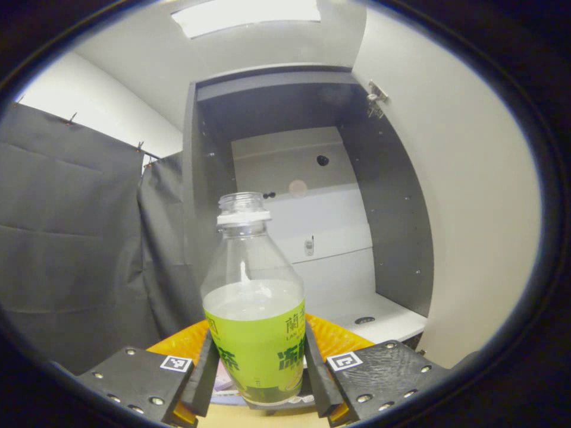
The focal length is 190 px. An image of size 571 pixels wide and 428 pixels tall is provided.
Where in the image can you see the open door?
(469, 196)

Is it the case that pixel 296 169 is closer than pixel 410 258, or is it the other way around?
pixel 410 258

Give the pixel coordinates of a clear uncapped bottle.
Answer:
[253,297]

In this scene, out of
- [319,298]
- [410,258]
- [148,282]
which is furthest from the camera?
[148,282]

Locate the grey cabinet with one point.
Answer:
[309, 178]

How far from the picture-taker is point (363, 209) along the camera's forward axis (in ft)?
1.34

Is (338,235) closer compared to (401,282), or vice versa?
(401,282)

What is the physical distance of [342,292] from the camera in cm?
37.0

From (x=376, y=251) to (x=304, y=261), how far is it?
16.4cm

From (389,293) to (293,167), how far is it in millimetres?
381

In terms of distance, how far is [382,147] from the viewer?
29.6 cm

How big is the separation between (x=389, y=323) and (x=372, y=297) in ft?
0.39

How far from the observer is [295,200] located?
39.6cm

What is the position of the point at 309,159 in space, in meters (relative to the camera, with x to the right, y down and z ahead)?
(0.059, -0.141, 0.421)

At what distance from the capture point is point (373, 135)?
309 millimetres

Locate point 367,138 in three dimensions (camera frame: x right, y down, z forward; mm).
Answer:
(173, -171, 337)

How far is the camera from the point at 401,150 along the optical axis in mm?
245

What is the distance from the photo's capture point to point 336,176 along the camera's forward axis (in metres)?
0.42

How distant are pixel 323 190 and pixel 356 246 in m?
0.15

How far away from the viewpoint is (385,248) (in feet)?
1.14
